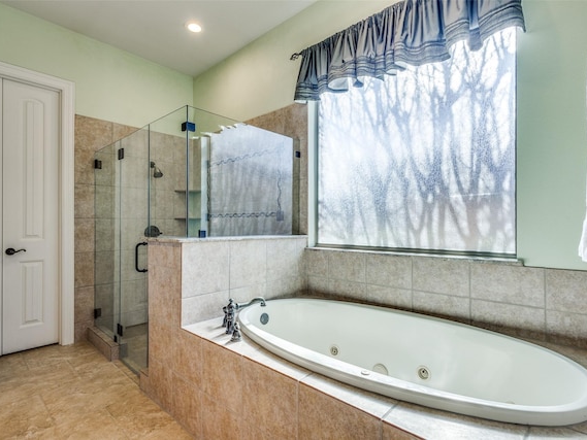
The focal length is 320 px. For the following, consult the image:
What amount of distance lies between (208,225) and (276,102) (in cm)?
136

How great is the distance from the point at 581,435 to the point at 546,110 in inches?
53.7

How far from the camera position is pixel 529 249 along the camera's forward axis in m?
1.57

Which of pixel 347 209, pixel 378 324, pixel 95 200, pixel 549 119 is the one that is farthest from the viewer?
pixel 95 200

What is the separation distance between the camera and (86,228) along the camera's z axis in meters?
2.82

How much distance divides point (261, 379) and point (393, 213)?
138 centimetres

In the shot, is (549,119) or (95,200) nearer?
(549,119)

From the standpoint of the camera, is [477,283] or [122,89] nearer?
[477,283]

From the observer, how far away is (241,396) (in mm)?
1279

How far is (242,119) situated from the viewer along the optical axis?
3.02m

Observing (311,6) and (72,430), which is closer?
(72,430)

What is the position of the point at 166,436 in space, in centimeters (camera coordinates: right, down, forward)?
(-64, 109, 158)

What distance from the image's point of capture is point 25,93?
2.54 m

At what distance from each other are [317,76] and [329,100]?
9.3 inches

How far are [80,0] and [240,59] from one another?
129 centimetres

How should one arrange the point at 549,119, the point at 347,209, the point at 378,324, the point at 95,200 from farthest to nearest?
the point at 95,200, the point at 347,209, the point at 378,324, the point at 549,119

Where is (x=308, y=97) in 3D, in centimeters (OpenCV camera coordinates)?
(12, -91, 235)

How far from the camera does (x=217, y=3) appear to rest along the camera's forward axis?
242 cm

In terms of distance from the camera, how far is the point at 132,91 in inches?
123

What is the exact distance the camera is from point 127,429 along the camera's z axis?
1633mm

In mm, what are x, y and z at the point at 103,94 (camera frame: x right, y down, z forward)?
(-1763, -1170, 2933)

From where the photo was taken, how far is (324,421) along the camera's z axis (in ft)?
3.27

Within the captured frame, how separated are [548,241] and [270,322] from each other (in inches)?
59.9
